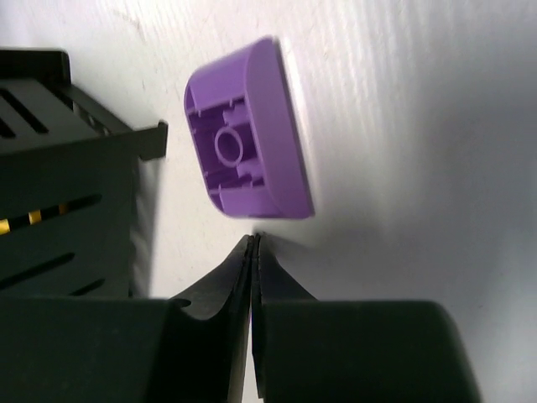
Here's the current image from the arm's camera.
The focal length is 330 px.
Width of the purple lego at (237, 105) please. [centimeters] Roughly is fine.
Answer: about 4 centimeters
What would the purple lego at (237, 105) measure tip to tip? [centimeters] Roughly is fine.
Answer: about 6 centimeters
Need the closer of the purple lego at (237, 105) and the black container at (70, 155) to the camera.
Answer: the purple lego
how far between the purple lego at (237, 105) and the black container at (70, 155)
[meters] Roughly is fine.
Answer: about 0.07 meters
